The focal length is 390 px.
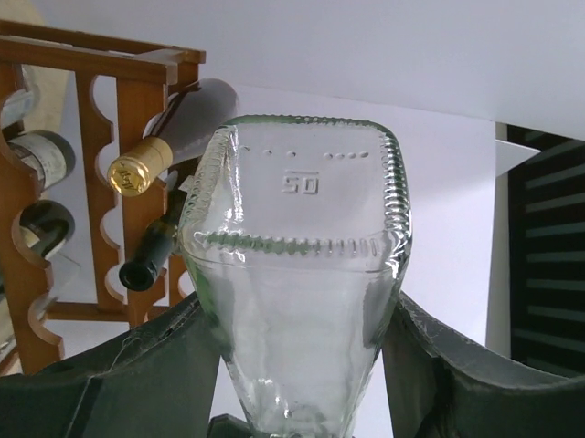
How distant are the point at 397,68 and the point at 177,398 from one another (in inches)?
28.44

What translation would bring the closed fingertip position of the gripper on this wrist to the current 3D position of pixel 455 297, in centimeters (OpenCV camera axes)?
(36.3, 14.9, 70.7)

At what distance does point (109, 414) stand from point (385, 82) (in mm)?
783

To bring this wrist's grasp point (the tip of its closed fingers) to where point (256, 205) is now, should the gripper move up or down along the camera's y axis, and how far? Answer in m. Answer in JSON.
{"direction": "up", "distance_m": 0.029}

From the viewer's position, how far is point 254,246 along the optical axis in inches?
3.26

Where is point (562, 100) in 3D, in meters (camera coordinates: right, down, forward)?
(0.543, -0.238, 0.745)

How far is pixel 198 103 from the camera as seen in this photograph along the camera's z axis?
428 mm

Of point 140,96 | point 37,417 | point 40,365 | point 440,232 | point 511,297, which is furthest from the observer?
point 511,297

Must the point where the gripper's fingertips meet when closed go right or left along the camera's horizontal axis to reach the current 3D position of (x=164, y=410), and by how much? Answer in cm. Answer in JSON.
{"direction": "left", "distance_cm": 3.2}

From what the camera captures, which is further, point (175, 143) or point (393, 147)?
point (175, 143)

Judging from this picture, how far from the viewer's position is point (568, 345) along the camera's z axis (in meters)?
1.916

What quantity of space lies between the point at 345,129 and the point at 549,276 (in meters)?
2.401

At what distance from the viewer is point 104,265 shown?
0.621 metres

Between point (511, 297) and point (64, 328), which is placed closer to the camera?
point (64, 328)

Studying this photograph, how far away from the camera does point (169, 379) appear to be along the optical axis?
0.090m

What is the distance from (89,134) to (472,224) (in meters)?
0.772

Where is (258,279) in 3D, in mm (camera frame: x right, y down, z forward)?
(-7, 13, 85)

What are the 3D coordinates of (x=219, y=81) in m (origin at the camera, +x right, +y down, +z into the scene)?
(-0.094, -0.179, 0.521)

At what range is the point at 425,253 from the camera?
0.861 m

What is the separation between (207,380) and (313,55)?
2.196ft

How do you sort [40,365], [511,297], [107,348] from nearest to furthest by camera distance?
[107,348], [40,365], [511,297]

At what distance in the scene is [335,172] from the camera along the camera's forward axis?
0.095 meters

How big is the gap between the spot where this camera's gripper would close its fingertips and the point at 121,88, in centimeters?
25.9

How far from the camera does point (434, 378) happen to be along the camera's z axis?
0.221 ft

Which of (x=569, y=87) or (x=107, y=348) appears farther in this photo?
(x=569, y=87)

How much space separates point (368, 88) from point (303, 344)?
76.2cm

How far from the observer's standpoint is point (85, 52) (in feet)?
1.014
